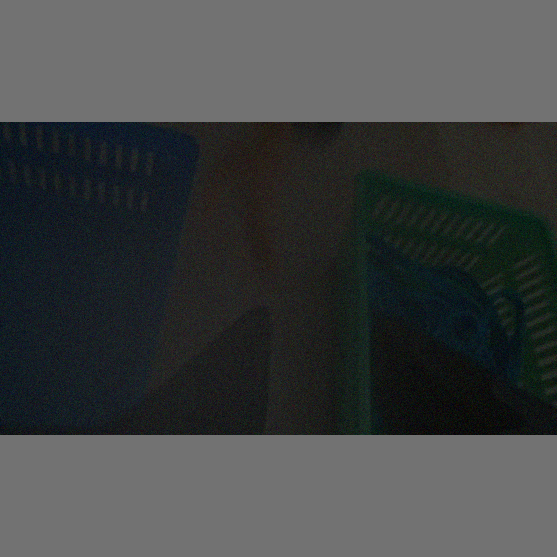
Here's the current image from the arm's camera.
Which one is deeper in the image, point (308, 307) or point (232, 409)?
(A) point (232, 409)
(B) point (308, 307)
(B)
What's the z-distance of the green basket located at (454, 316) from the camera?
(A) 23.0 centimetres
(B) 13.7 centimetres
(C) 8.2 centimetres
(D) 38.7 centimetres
(A)
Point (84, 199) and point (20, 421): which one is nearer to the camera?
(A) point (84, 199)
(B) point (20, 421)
(B)
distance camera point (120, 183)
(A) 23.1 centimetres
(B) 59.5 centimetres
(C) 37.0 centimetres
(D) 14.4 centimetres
(A)
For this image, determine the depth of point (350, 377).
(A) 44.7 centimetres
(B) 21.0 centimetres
(B)
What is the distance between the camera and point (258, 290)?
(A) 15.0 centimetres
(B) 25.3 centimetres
(B)
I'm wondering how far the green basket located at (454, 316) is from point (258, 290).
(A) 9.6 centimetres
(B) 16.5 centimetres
(A)
